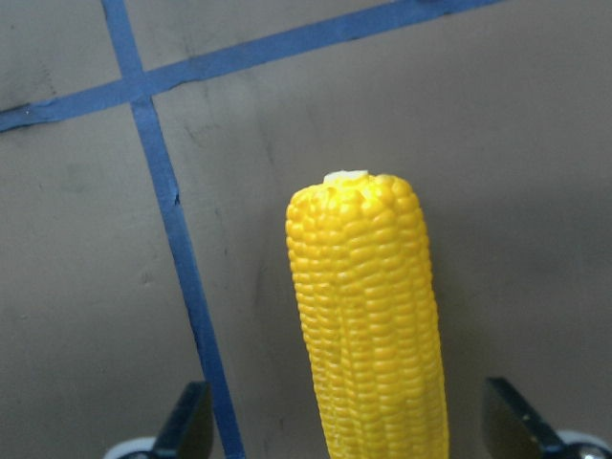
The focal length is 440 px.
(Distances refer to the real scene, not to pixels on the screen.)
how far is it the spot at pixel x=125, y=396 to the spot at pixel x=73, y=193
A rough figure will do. 10 cm
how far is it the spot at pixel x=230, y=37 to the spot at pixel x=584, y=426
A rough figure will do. 22 cm
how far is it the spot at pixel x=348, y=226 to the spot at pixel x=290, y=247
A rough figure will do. 3 cm
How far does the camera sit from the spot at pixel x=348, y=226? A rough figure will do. 14 cm
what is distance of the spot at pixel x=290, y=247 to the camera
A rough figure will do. 16 cm
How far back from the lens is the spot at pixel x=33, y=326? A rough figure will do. 21 cm
